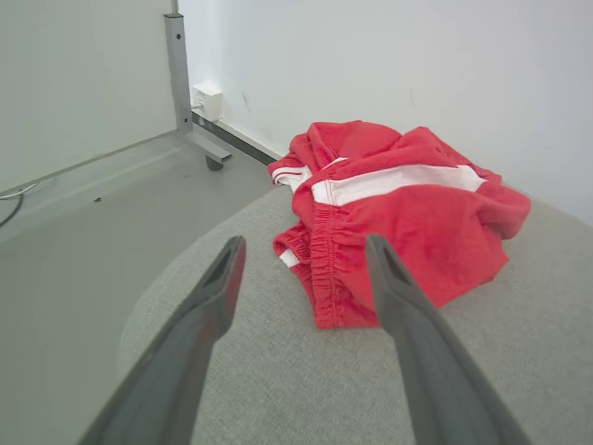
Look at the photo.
- camera to the point at (x=537, y=386) distance pls
Give it in cm. Just the number.
= 20.7
- Find the distance between the point at (x=273, y=361) and the point at (x=393, y=50). Give it in cm. Just the number.
= 62.0
- quick q: the point at (x=393, y=50) farther from cam than the point at (x=273, y=361)?
= Yes.
- i need the depth for the point at (x=435, y=255)
Give it in cm. Just the number.
= 21.4
- Farther one, the point at (x=359, y=234) or the point at (x=323, y=115)?
= point at (x=323, y=115)
- Guess how far the point at (x=206, y=211) is from the lens. Give it in cm. Just the number.
= 80.4
